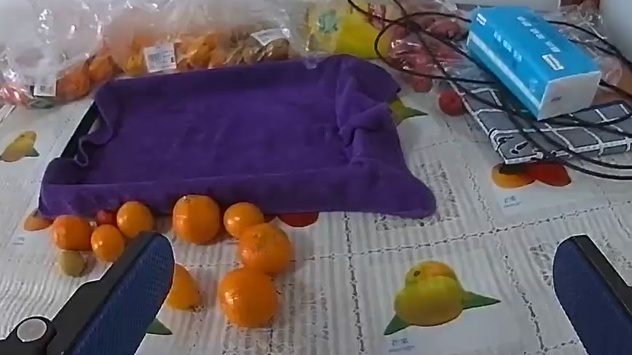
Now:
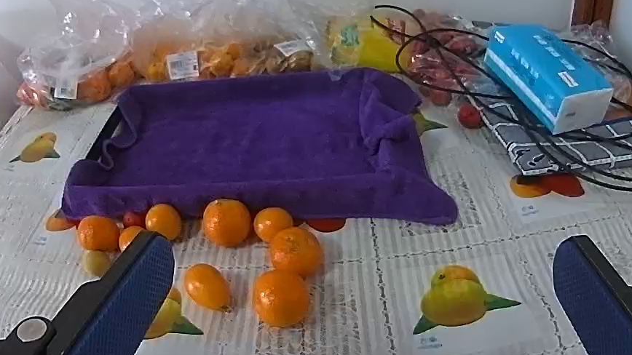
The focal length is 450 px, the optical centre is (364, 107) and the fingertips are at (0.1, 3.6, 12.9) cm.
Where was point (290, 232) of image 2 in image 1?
[259, 229]
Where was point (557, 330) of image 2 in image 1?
[538, 330]
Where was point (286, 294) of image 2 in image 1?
[252, 293]
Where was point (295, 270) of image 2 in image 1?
[263, 269]
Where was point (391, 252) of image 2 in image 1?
[364, 247]
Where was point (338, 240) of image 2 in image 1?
[310, 235]
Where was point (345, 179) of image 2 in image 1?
[317, 172]
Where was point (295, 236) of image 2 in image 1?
[263, 233]
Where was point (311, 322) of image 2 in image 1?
[280, 322]
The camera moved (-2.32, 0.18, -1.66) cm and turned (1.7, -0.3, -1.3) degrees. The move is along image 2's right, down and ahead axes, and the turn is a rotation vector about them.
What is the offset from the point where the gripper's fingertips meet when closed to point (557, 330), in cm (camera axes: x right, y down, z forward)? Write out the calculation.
In image 1: (538, 330)
Lens distortion: too large to triangulate
Estimated depth ≈ 28.5 cm
Right of the camera ≈ 14.5 cm
Down from the camera ≈ 16.7 cm
From the fingertips = (right, down, depth) - fingertips = (14.5, 16.7, 28.5) - (0.1, 3.6, 12.9) = (14.4, 13.1, 15.6) cm
Would closing now pinch that exact spot? no
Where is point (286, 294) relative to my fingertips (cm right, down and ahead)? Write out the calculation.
In image 1: (252, 293)
Lens distortion: too large to triangulate
Estimated depth ≈ 29.3 cm
Right of the camera ≈ -5.4 cm
Down from the camera ≈ 13.1 cm
From the fingertips = (right, down, depth) - fingertips = (-5.4, 13.1, 29.3) - (0.1, 3.6, 12.9) = (-5.5, 9.5, 16.4) cm
Would closing now pinch that exact spot? no
